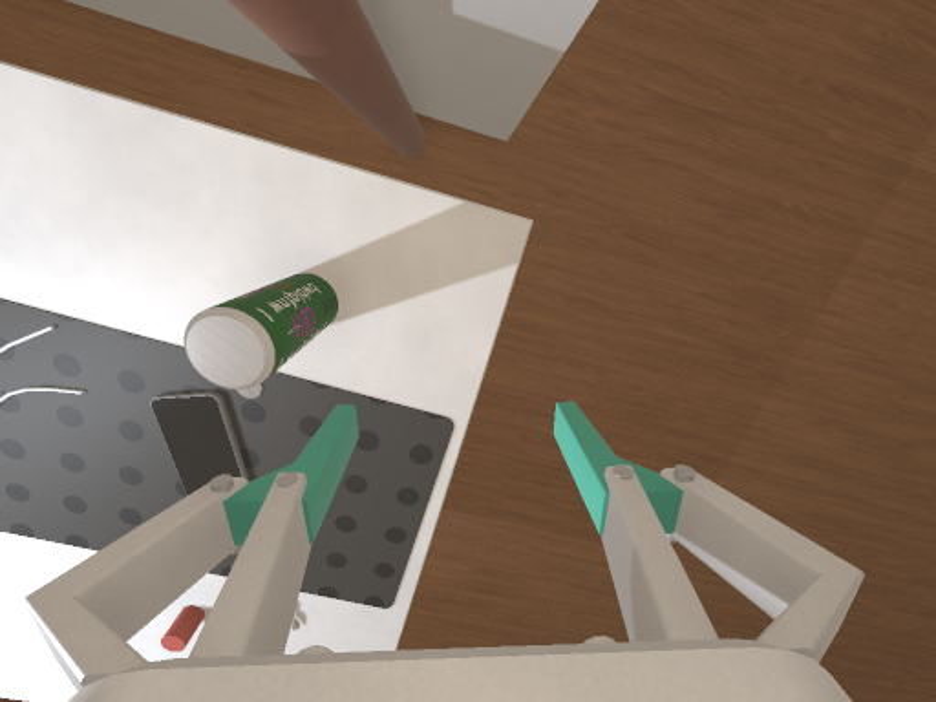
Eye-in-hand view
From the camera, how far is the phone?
Roughly 0.389 m
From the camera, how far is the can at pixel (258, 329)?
Roughly 0.223 m
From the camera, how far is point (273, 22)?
Roughly 0.296 m
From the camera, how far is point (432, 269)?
Roughly 0.342 m
